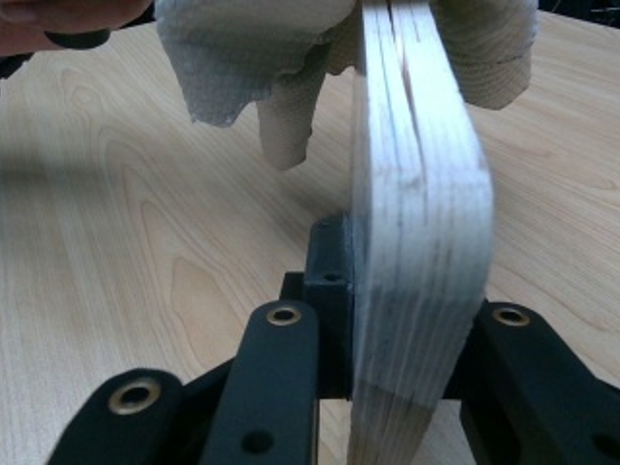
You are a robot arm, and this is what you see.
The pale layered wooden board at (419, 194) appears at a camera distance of 1.9 in.
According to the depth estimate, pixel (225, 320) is 7.3 in from the camera.
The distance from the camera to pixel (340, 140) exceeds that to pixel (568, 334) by 4.9 in.
